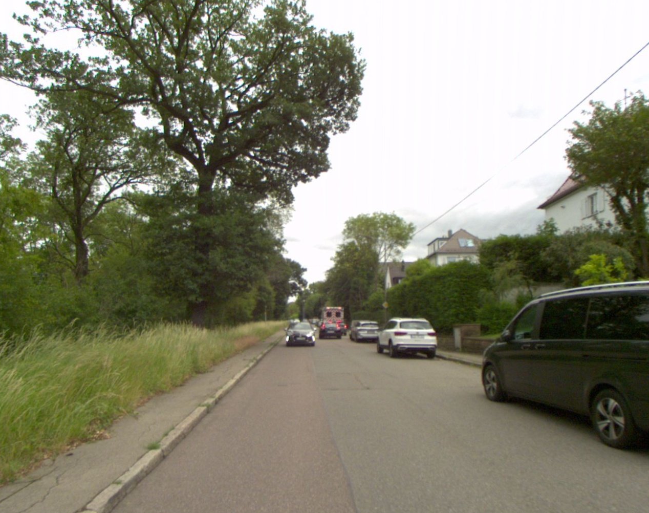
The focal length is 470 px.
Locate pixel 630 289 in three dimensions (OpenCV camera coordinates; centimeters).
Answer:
(1081, 126, 1724)

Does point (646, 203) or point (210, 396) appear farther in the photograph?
point (646, 203)

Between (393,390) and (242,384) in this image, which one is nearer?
(393,390)

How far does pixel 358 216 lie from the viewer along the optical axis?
63.6m

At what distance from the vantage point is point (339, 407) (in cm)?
845

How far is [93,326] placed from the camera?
16.5m

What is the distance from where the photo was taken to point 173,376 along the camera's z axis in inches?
409

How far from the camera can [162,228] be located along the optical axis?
23.8m

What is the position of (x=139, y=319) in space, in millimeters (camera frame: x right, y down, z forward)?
(-7782, 2642, 18827)

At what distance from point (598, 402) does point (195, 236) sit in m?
21.2

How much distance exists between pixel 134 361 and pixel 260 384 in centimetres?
362

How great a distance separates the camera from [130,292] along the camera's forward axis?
2086 cm

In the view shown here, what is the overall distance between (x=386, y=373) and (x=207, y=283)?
12.7 meters

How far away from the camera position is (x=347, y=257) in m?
66.5

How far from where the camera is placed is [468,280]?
2166 centimetres

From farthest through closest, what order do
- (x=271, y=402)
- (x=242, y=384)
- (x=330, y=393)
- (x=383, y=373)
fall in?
1. (x=383, y=373)
2. (x=242, y=384)
3. (x=330, y=393)
4. (x=271, y=402)

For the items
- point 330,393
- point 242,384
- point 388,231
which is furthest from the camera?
point 388,231

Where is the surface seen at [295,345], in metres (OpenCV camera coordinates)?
(-1.90, 5.58, 28.51)

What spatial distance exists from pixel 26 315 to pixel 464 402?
9973 mm

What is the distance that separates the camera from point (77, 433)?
17.4 feet

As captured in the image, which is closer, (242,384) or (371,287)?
(242,384)

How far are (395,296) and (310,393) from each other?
24.5 metres

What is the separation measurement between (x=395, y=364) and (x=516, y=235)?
9.79 meters
